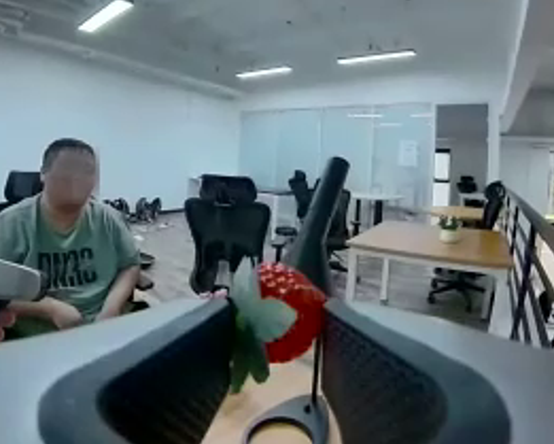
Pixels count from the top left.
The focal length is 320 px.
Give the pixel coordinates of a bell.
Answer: The camera can't see the bell from here.
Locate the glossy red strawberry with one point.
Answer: column 289, row 306
